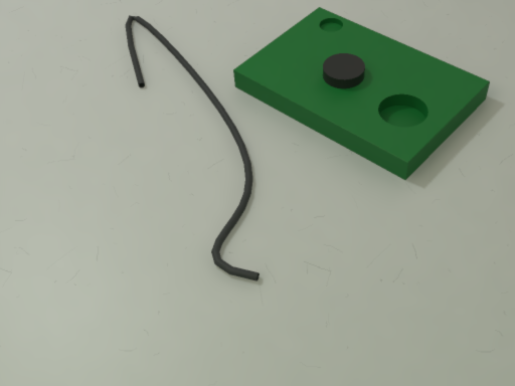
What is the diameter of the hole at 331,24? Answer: ~22mm
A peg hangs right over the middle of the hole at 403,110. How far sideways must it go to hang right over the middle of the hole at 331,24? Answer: ~129mm
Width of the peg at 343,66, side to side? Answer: ~35mm
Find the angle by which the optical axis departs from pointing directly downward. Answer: ~42°
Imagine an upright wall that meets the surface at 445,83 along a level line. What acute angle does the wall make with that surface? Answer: ~90°
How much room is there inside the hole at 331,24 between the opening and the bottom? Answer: ~5mm
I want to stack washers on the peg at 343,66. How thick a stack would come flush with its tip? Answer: ~10mm
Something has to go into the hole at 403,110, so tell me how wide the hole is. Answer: ~39mm
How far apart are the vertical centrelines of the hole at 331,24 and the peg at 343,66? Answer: ~73mm
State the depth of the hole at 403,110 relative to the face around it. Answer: ~12mm
